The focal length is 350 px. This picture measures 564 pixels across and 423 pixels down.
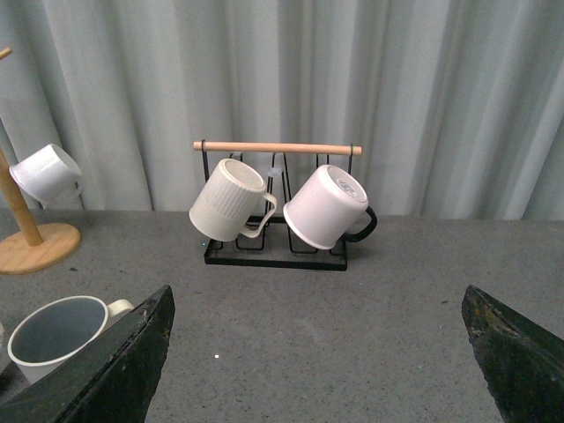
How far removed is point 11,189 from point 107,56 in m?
0.252

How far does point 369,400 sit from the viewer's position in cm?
36.1

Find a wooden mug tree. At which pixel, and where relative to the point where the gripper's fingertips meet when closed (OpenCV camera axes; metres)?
(36, 249), offset (-0.415, 0.034, 0.474)

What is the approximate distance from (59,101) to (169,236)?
305 millimetres

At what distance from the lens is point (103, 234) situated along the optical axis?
626mm

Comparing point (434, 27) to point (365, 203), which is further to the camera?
point (434, 27)

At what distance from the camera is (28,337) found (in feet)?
1.082

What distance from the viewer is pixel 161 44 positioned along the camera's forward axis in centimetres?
54.1

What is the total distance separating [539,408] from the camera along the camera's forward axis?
0.073m

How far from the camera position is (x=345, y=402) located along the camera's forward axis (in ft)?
1.180

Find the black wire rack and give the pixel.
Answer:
(274,261)

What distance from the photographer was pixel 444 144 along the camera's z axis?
0.658m

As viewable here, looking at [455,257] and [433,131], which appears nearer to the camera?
[455,257]

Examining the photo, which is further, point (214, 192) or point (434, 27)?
point (434, 27)

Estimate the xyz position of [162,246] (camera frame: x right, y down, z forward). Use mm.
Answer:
(-204, 52, 596)

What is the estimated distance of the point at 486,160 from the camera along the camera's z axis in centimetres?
63.2

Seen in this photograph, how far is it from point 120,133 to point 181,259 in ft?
0.835

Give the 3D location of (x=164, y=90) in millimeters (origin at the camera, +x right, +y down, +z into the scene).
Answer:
(-197, -209, 581)

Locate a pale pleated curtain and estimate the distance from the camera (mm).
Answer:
(396,88), 601 mm

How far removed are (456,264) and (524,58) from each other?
1.126ft
